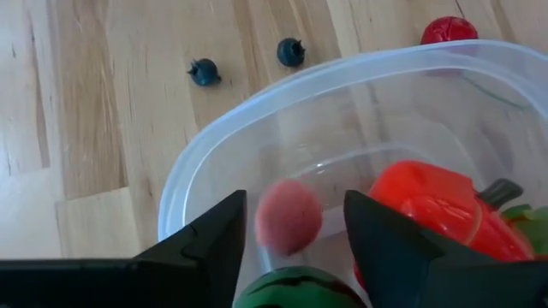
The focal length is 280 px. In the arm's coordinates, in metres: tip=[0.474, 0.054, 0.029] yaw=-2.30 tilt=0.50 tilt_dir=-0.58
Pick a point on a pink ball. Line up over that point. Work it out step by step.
Pink ball: at (288, 216)
Spot straight below the gripper: (301, 203)
Error right in the image: about -0.005 m
Error up in the image: about -0.006 m
Image right, in the arm's axes = (cos(yaw), sin(yaw)) = (cos(-2.30), sin(-2.30)) = (-0.666, -0.746)
Image up, in the arm's axes = (-sin(yaw), cos(yaw)) = (0.746, -0.666)
Move = error right * image right + error up * image up = -0.005 * (-0.666, -0.746) + (-0.006) * (0.746, -0.666) = (-0.001, 0.008) m
New position = tip + move = (0.474, 0.054) + (-0.001, 0.008) = (0.473, 0.062) m
Distance to move = sqrt((-0.001)^2 + 0.008^2) = 0.008 m
Lined up already (within 0.02 m)? 0.008 < 0.02, so yes
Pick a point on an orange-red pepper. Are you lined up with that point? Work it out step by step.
Orange-red pepper: at (437, 205)
Spot straight below the gripper: (301, 203)
Error right in the image: about 0.041 m
Error up in the image: about 0.001 m
Image right, in the arm's axes = (cos(yaw), sin(yaw)) = (cos(-2.30), sin(-2.30)) = (-0.666, -0.746)
Image up, in the arm's axes = (-sin(yaw), cos(yaw)) = (0.746, -0.666)
Move = error right * image right + error up * image up = 0.041 * (-0.666, -0.746) + 0.001 * (0.746, -0.666) = (-0.027, -0.031) m
New position = tip + move = (0.474, 0.054) + (-0.027, -0.031) = (0.447, 0.023) m
Distance to move = sqrt((-0.027)^2 + (-0.031)^2) = 0.041 m
Lined up (within 0.02 m)? 0.041 >= 0.02, so no
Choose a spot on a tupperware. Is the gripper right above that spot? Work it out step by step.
Tupperware: at (256, 136)
Spot straight below the gripper: (301, 203)
Error right in the image: about -0.023 m
Error up in the image: about 0.035 m
Image right, in the arm's axes = (cos(yaw), sin(yaw)) = (cos(-2.30), sin(-2.30)) = (-0.666, -0.746)
Image up, in the arm's axes = (-sin(yaw), cos(yaw)) = (0.746, -0.666)
Move = error right * image right + error up * image up = -0.023 * (-0.666, -0.746) + 0.035 * (0.746, -0.666) = (0.041, -0.006) m
New position = tip + move = (0.474, 0.054) + (0.041, -0.006) = (0.515, 0.048) m
Distance to move = sqrt(0.041^2 + (-0.006)^2) = 0.041 m
Lined up (within 0.02 m)? 0.041 >= 0.02, so no
